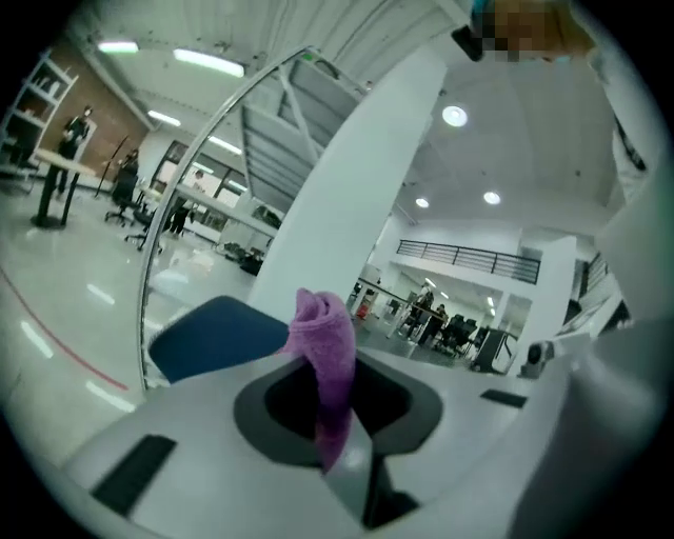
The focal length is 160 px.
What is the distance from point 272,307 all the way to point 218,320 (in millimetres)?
131

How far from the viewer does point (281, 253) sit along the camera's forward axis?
36.4 centimetres

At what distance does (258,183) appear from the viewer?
140.8 cm

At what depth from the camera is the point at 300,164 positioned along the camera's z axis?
79.9 centimetres

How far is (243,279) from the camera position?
106.5cm

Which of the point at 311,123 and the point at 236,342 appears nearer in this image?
the point at 236,342

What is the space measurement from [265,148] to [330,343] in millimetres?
1082

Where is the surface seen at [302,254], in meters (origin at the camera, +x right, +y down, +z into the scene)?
(-0.081, -0.038, 0.384)

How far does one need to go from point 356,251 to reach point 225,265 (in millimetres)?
1182

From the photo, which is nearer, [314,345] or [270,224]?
[314,345]

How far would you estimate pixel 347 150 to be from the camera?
1.242 ft

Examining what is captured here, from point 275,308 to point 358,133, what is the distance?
1.787 ft

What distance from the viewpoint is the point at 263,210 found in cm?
152.2

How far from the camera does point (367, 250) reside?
45.6 centimetres

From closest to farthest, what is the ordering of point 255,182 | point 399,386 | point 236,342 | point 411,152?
point 399,386
point 236,342
point 411,152
point 255,182

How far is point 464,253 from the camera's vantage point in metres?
4.801

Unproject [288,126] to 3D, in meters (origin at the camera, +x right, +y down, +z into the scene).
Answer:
(-0.200, -0.600, 0.518)

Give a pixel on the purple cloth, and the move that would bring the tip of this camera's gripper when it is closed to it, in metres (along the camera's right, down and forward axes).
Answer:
(326, 353), offset (-0.013, -0.006, -0.027)
